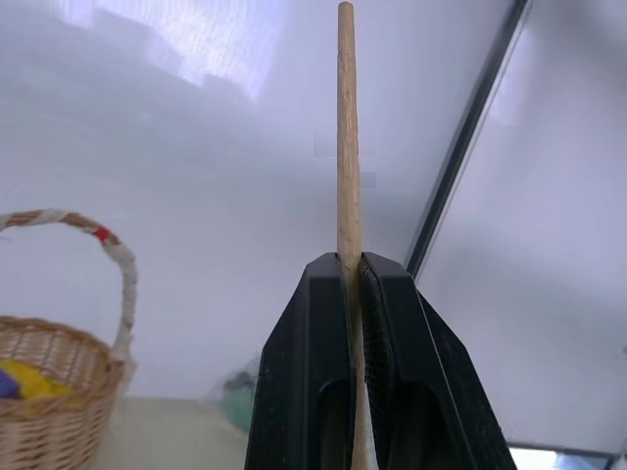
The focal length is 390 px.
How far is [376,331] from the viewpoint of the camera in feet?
0.233

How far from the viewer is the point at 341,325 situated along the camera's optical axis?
66mm

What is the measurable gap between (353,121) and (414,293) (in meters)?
0.052

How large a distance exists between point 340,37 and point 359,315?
0.260ft

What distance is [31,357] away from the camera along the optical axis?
416 mm

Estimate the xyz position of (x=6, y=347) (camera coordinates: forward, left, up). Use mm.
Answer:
(403, 327, -117)

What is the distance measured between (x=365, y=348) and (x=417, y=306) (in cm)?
1.6

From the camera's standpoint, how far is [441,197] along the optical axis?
2.621 ft

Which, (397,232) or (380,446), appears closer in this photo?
(380,446)

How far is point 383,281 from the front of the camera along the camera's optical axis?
0.249 feet

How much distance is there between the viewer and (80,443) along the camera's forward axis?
0.375m

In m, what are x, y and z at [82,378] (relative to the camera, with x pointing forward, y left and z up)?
(0.388, 0.236, -0.144)

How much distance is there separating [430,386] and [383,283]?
2.2 cm

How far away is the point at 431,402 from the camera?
0.059 meters

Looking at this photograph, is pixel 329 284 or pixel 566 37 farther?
pixel 566 37

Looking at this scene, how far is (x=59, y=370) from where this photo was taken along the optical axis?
39.7cm

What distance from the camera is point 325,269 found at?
8.1cm

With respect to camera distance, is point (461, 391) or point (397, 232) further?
point (397, 232)

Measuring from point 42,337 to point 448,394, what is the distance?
49.2 cm

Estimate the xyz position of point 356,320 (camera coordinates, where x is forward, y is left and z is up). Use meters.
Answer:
(0.087, -0.009, -0.019)

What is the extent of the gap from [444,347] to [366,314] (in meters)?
0.018
